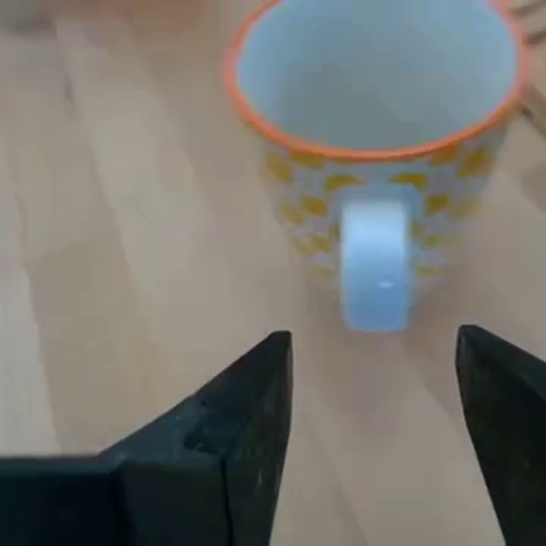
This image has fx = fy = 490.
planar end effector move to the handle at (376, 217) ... right by 0.1 inches, then up by 1.1 inches
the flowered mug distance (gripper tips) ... 3.4 inches
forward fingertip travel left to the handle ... 0.8 inches
